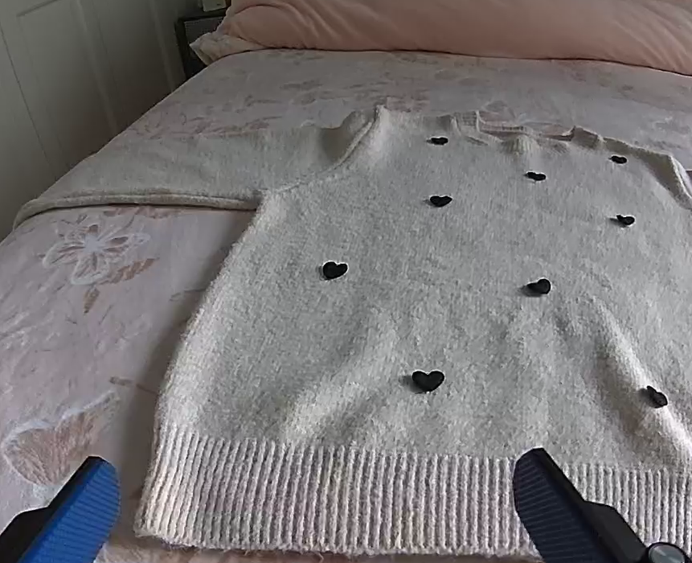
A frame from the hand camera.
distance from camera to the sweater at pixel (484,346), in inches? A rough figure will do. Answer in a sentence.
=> The sweater at pixel (484,346) lies at roughly 13 in from the camera.
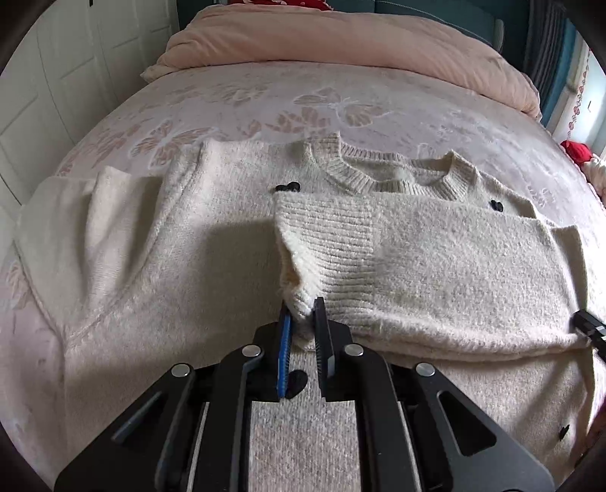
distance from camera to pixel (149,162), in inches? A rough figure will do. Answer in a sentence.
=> Pixel (149,162) lies at roughly 9 in from the camera.
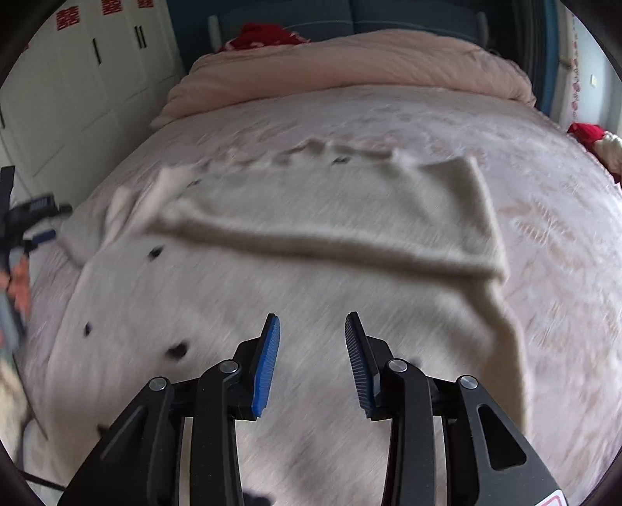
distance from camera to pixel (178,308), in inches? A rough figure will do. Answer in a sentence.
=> Pixel (178,308) lies at roughly 7 in from the camera.
